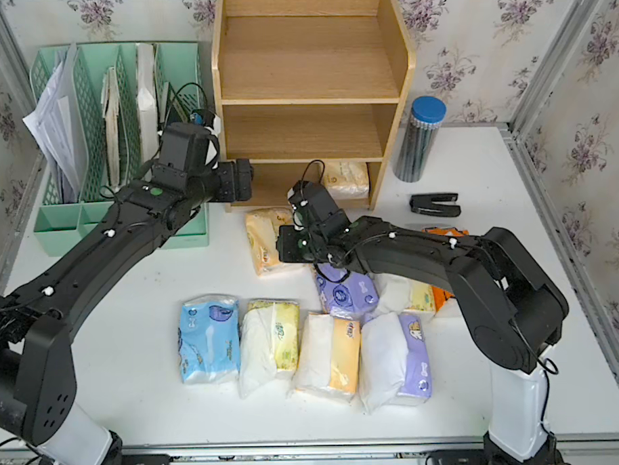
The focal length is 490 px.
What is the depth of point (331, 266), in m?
0.737
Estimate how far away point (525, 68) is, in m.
1.155
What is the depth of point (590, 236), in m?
1.029
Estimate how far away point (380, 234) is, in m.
0.682
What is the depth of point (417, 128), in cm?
100.3
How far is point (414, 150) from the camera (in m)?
1.048
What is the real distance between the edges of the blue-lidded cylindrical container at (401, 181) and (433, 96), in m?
0.208
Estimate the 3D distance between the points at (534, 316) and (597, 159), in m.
0.653
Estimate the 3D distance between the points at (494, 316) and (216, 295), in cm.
52.4
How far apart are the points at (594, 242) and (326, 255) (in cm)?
65.0
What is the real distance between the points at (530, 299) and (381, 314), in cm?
34.8
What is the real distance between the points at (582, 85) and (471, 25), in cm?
26.1
